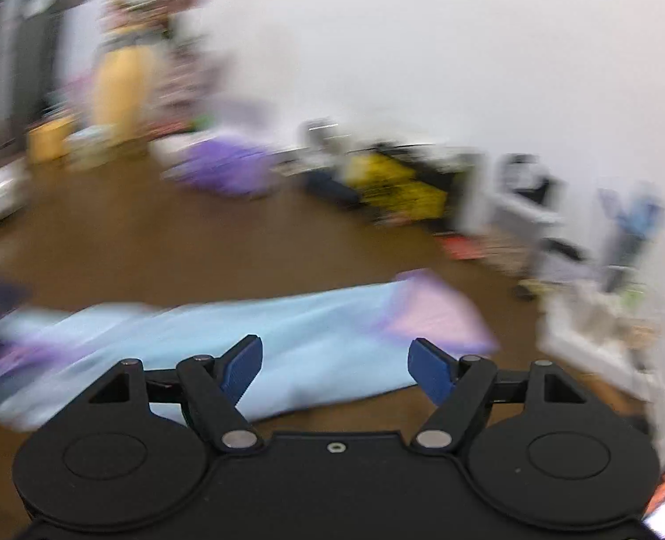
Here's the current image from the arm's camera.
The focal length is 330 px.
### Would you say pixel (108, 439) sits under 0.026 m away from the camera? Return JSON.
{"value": false}

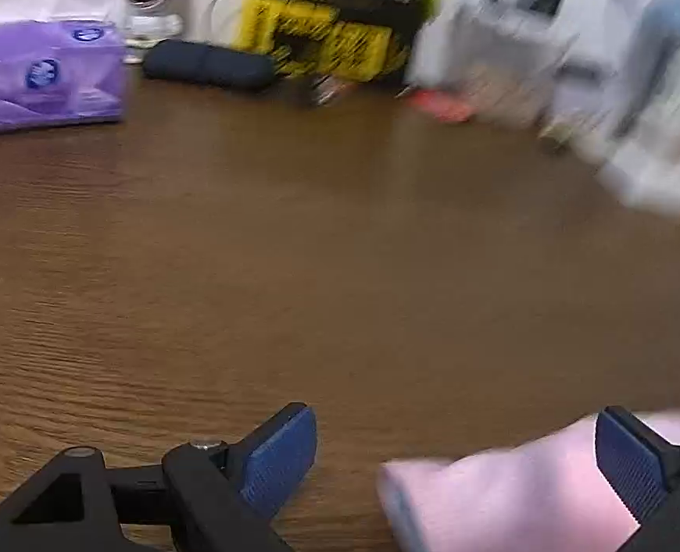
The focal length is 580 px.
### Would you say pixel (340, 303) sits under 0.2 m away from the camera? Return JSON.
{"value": false}

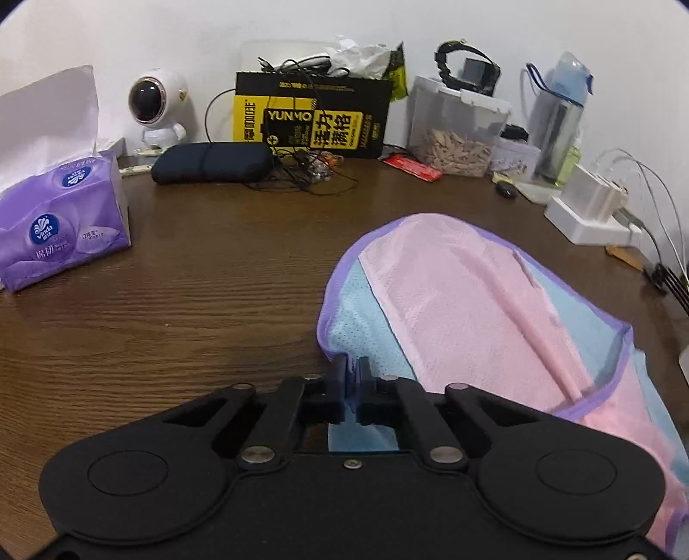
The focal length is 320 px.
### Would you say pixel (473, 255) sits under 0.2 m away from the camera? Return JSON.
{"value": false}

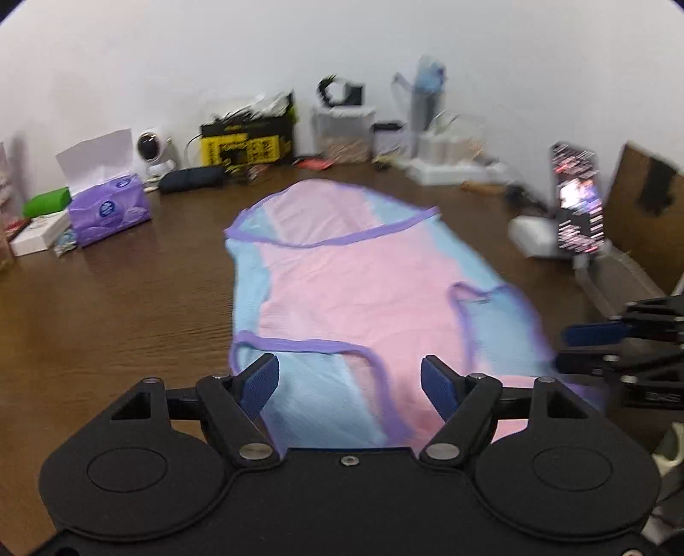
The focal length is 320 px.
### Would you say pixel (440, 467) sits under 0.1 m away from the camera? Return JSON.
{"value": true}

